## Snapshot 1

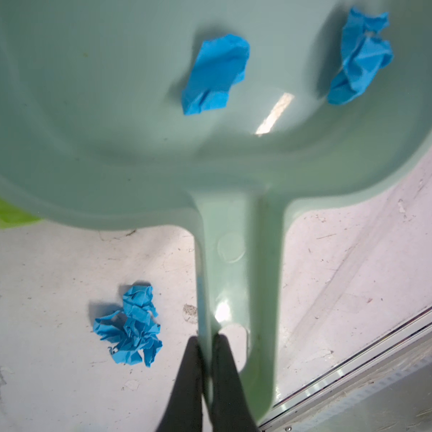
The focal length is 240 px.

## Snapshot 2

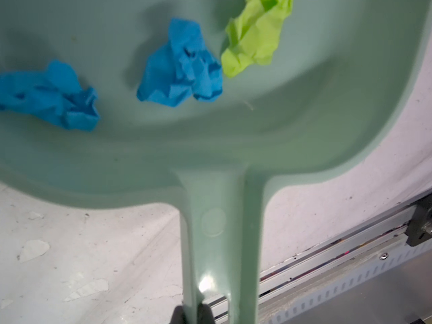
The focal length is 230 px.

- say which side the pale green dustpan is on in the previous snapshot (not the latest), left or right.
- Left.
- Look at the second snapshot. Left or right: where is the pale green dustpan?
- Right.
